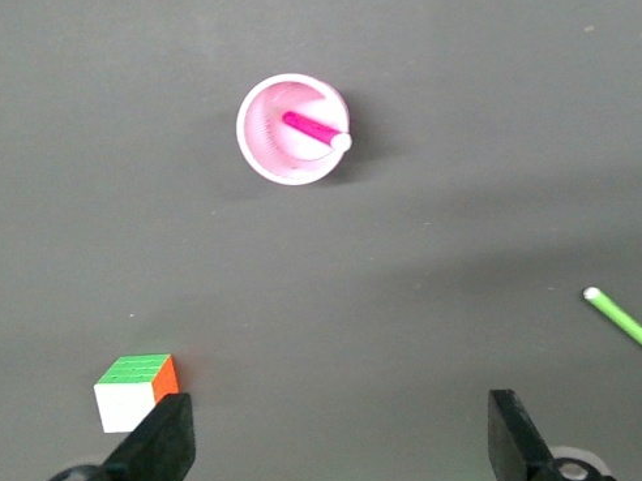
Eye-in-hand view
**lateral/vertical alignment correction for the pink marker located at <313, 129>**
46 millimeters left; 131 millimeters up

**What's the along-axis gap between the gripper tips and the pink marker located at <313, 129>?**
roughly 311 millimeters

